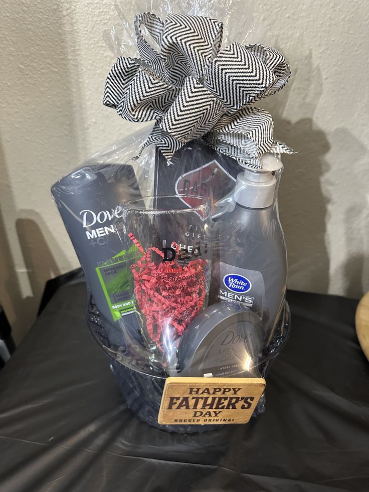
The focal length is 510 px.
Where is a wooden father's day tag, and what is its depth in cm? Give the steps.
Pixel: (209, 399)
Edges: (160, 404), (261, 393)
Apparent size = sqrt((261 - 160)^2 + (404 - 393)^2) = 102 px
Physical size ≈ 9.0 cm
Distance = focal length * physical size / apparent size = 510 * 9.0 / 102 = 45.0 cm
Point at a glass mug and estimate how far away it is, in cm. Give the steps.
Pixel: (167, 266)
Edges: (167, 196), (170, 374)
Apparent size = sqrt((170 - 167)^2 + (374 - 196)^2) = 178 px
Physical size ≈ 16.7 cm
Distance = focal length * physical size / apparent size = 510 * 16.7 / 178 = 47.8 cm
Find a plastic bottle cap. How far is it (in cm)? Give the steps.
Pixel: (257, 184)
Edges: (243, 206), (276, 157)
Apparent size = sqrt((276 - 243)^2 + (206 - 157)^2) = 59 px
Physical size ≈ 5.4 cm
Distance = focal length * physical size / apparent size = 510 * 5.4 / 59 = 46.7 cm
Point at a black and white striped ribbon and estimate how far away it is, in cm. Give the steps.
Pixel: (198, 87)
Edges: (119, 57), (290, 149)
Apparent size = sqrt((290 - 119)^2 + (149 - 57)^2) = 194 px
Physical size ≈ 17.3 cm
Distance = focal length * physical size / apparent size = 510 * 17.3 / 194 = 45.5 cm
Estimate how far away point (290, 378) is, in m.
0.571
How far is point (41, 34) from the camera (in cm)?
56.5
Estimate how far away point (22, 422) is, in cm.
51.8
